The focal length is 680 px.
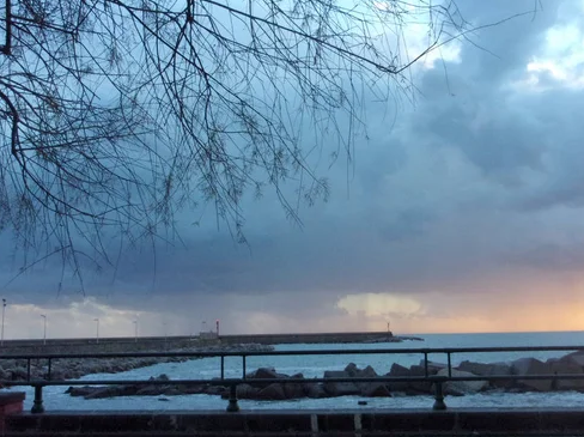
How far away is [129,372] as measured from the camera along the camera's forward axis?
6276 centimetres

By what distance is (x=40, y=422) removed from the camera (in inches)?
375

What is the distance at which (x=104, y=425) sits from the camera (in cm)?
948

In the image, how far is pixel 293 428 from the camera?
9217 millimetres

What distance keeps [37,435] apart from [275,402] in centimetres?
1371

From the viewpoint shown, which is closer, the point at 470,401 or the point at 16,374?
the point at 470,401

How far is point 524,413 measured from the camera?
891cm

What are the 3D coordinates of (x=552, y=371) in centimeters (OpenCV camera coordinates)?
(1077, 633, 2808)

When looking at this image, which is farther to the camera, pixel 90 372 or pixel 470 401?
pixel 90 372

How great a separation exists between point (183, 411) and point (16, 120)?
5674 millimetres

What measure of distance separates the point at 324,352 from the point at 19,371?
35643 mm

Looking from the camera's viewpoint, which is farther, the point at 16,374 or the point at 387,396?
the point at 16,374

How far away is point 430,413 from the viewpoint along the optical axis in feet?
29.7

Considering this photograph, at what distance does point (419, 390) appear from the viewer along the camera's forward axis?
24.2m

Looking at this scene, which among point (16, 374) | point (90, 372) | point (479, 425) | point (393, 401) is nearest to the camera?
point (479, 425)

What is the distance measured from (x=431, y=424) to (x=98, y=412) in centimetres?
464

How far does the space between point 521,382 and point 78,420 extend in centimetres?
1957

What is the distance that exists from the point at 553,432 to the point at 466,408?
1142 millimetres

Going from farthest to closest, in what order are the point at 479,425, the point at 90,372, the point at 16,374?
the point at 90,372 > the point at 16,374 > the point at 479,425

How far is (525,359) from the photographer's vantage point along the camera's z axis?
2885cm

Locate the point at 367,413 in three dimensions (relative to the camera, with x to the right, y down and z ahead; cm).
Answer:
(102, 261, 916)

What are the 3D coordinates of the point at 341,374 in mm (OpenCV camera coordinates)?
(2099, 6553, 28790)

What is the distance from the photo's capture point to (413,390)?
80.7 ft
